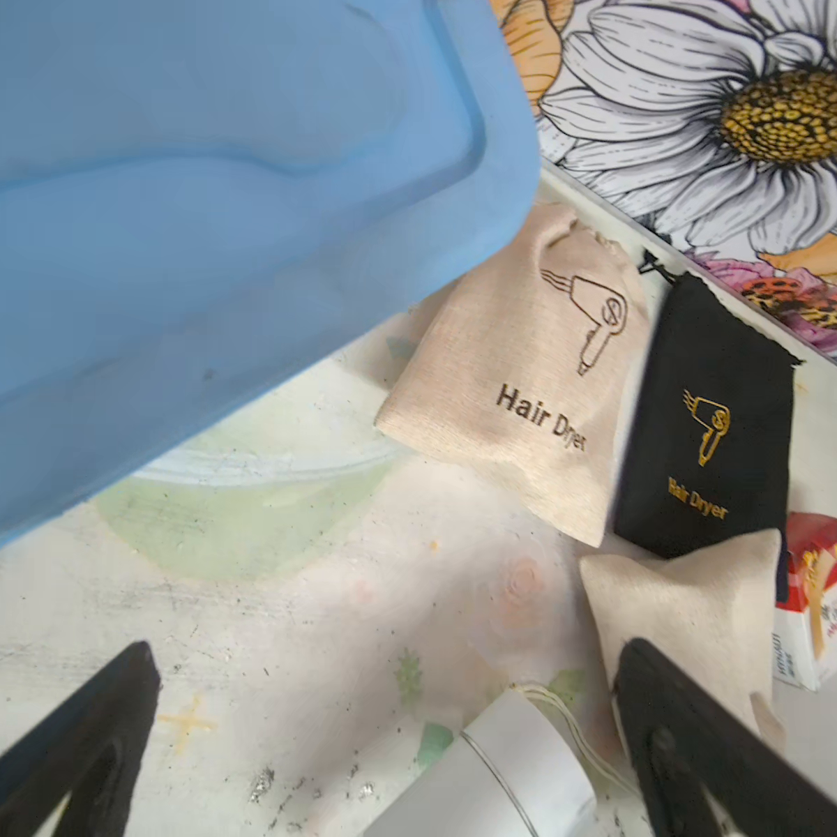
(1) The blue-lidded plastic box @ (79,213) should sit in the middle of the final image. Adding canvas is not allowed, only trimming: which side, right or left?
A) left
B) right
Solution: B)
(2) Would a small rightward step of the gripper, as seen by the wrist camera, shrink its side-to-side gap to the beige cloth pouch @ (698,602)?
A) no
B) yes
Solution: B)
